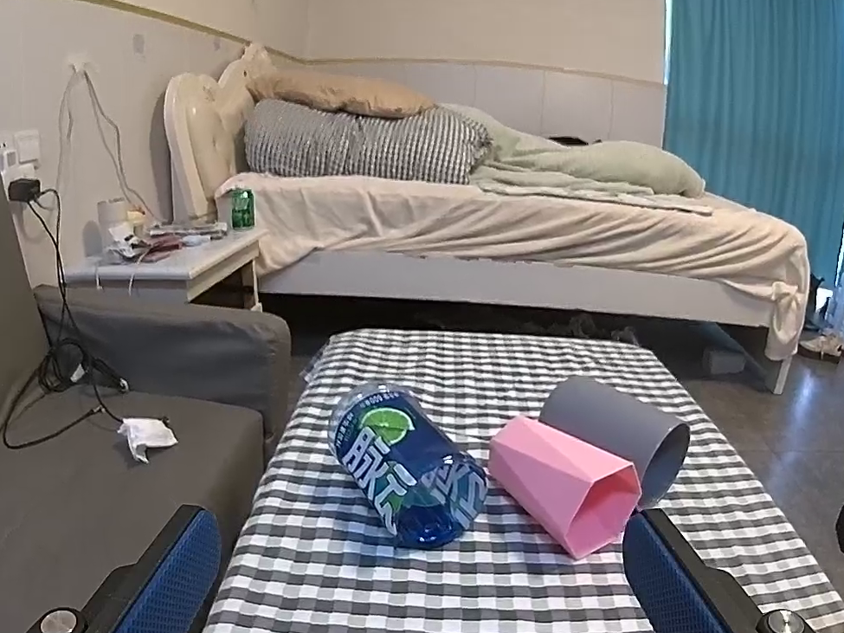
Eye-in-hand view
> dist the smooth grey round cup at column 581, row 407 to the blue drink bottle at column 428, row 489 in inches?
About 5.6 in
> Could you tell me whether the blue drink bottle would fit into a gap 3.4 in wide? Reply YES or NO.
YES
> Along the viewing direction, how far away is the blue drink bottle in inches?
About 11.7 in
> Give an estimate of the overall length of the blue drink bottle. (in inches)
About 4.7 in
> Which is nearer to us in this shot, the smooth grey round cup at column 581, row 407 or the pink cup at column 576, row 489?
The pink cup
